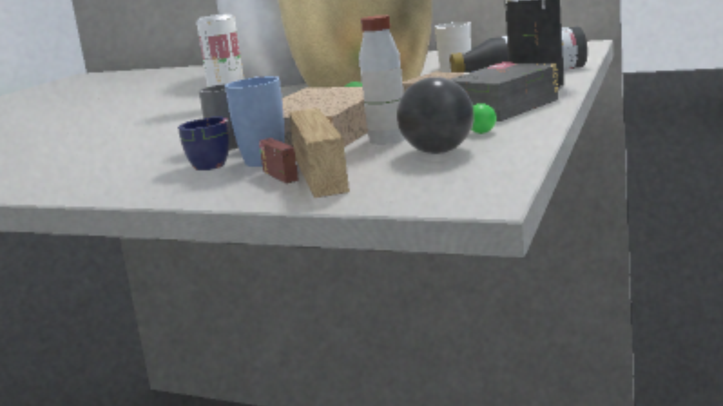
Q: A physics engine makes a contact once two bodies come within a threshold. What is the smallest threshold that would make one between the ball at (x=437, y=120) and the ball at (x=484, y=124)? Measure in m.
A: 0.025 m
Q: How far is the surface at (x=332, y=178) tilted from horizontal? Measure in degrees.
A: 90 deg
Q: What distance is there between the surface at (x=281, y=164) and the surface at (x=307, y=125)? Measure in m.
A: 0.042 m
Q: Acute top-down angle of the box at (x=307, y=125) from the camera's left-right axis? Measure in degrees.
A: 78 deg
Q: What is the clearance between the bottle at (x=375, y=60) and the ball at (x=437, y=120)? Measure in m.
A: 0.028 m
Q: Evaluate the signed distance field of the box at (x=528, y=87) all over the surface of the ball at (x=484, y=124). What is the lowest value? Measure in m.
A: 0.031 m
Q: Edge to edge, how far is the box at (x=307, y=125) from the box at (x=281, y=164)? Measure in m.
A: 0.006 m
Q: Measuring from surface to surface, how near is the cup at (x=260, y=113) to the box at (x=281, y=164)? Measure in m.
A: 0.015 m
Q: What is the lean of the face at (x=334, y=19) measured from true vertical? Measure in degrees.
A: 4 deg
